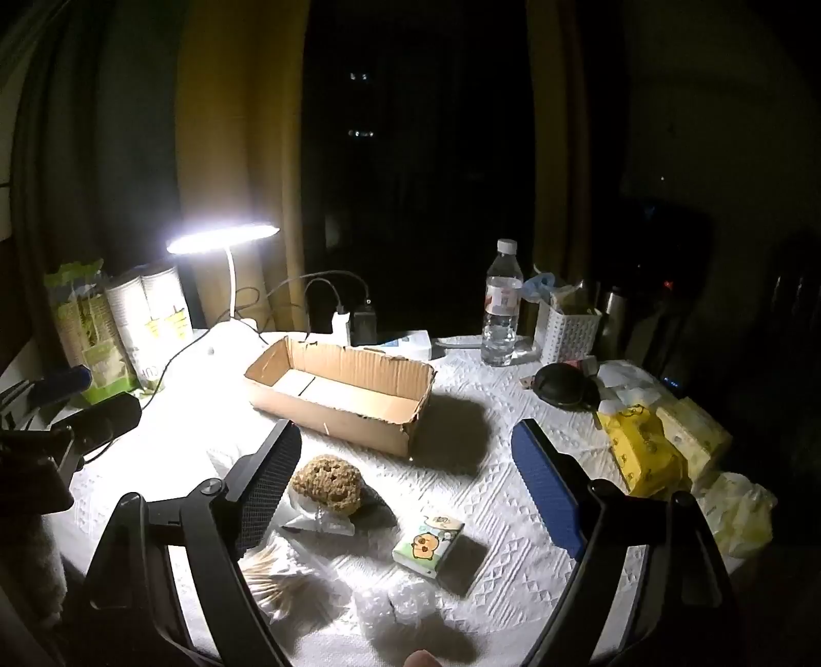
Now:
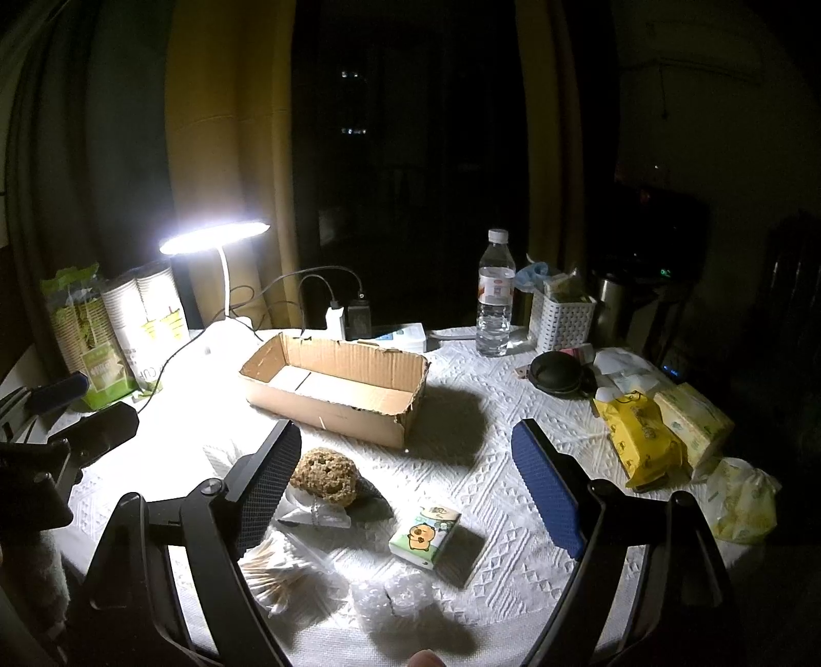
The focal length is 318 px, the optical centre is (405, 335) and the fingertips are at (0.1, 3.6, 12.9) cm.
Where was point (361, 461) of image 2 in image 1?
[365, 468]
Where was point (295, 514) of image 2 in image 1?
[299, 521]
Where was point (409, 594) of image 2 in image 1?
[412, 603]
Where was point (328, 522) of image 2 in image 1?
[332, 529]
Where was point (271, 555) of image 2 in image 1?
[274, 562]
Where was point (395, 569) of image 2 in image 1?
[398, 577]
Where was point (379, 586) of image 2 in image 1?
[382, 594]
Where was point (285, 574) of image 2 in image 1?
[287, 580]
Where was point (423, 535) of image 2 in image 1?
[426, 544]
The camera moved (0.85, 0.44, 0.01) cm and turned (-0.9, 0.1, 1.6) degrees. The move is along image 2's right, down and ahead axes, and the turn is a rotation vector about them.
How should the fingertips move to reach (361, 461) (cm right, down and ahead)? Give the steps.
Same point in image 1: (365, 468)
Lens distortion: small
With the camera's turn undone = (365, 468) rotated by (0.9, -0.1, -1.6) degrees = (368, 463)
Shift in x = 368 - 361 = 7 px, too small to triangulate
Estimated depth ≈ 36.4 cm
Right of the camera ≈ -5.4 cm
Down from the camera ≈ 15.5 cm
From the fingertips = (right, down, depth) - fingertips = (-5.4, 15.5, 36.4) - (0.1, 3.6, 12.9) = (-5.5, 11.9, 23.5) cm
Would the fingertips close on that exact spot? no
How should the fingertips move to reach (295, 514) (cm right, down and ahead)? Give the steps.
Same point in image 1: (299, 521)
Lens distortion: too large to triangulate
Estimated depth ≈ 26.4 cm
Right of the camera ≈ -10.9 cm
Down from the camera ≈ 17.8 cm
From the fingertips = (right, down, depth) - fingertips = (-10.9, 17.8, 26.4) - (0.1, 3.6, 12.9) = (-11.0, 14.2, 13.5) cm
Would the fingertips close on that exact spot? no
